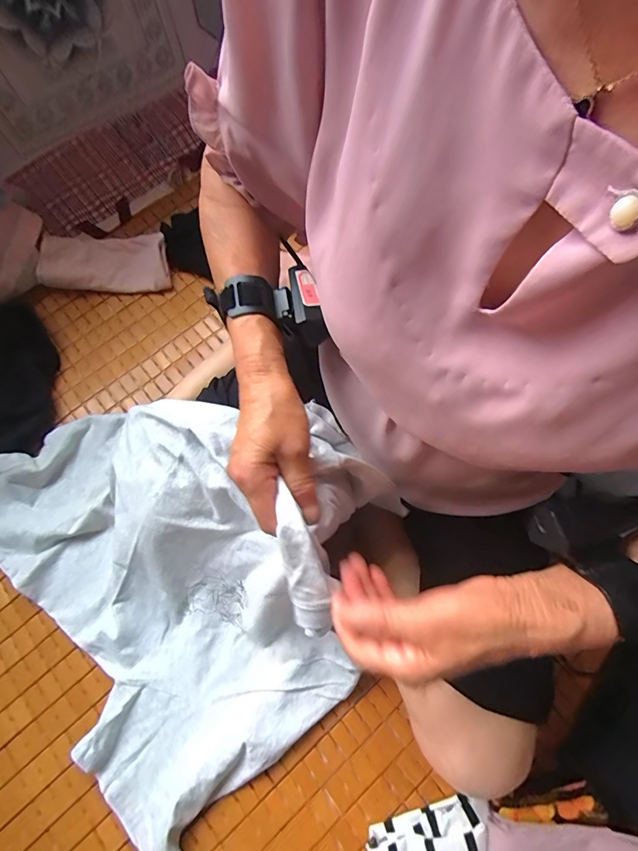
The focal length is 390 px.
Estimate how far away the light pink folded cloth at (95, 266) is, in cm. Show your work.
Edges: (35, 267), (168, 264)
Real span: about 22.3 cm
Apparent span = sqrt((168 - 35)^2 + (267 - 264)^2) = 133 px
Distance from the camera = focal length * real span / apparent span = 390 * 22.3 / 133 = 65.4 cm
